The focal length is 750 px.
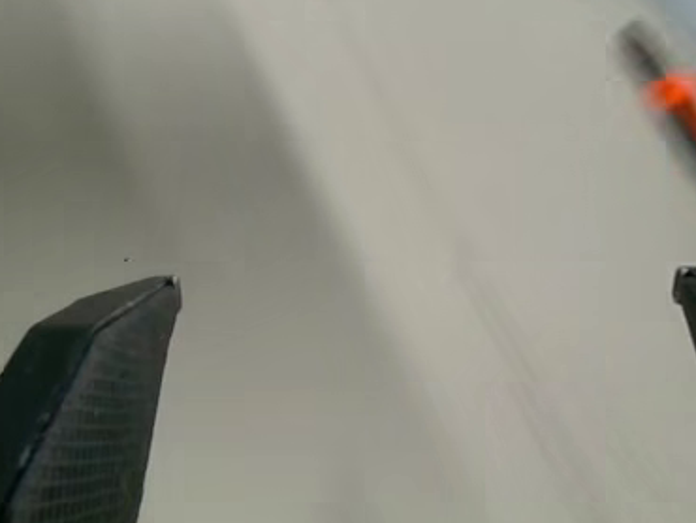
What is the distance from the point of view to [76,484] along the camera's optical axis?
6.9cm

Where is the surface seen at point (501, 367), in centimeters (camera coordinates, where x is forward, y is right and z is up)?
(26.7, 5.5, -3.8)

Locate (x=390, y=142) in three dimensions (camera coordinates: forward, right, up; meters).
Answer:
(0.306, 0.017, 0.049)

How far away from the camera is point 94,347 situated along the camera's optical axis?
0.241 feet

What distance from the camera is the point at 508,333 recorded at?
0.917 feet

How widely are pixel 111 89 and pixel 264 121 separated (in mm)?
57

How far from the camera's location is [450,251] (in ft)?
0.948

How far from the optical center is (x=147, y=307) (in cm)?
9.0

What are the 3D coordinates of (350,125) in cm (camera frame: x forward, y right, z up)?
(29.5, 0.1, 5.5)

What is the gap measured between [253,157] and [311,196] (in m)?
0.024

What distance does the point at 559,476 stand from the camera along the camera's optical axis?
0.812 feet

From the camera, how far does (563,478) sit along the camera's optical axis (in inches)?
9.74

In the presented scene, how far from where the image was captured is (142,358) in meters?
0.087

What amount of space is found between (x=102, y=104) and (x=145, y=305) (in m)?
0.152

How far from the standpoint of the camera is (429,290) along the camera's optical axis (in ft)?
0.881

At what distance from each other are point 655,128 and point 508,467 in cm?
33.3

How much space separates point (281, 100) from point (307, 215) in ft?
0.171
